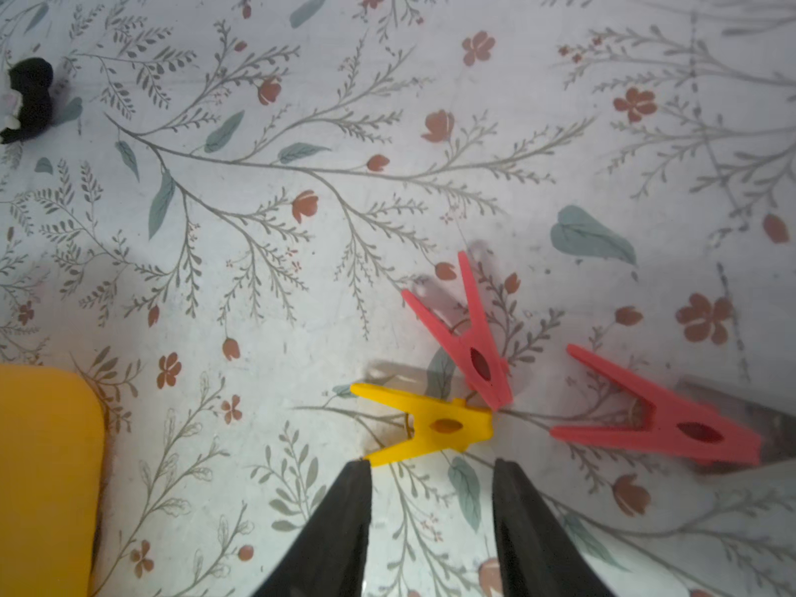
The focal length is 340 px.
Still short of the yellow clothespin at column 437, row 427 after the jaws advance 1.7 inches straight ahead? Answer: Nope.
